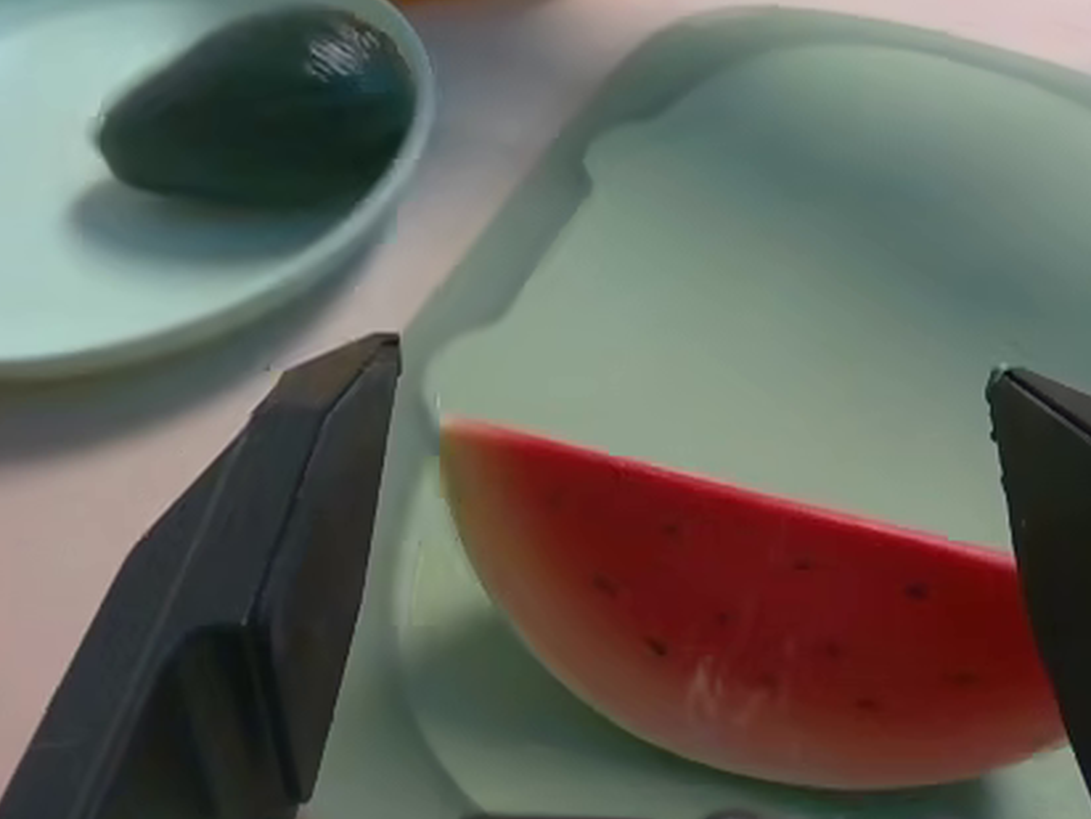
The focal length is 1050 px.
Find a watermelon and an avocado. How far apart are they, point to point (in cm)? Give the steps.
Watermelon: pixel (777, 640), depth ≈ 17.8 cm
Avocado: pixel (287, 109), depth ≈ 29.6 cm
Offset across the image ≈ 16.6 cm
Depth offset = 29.6 - 17.8 = 11.8 cm
Distance = √(offset across the image² + depth offset²) = √(16.6² + 11.8²) = 20.4 cm
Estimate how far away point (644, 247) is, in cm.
30.5
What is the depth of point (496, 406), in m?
0.267
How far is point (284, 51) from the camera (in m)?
0.297
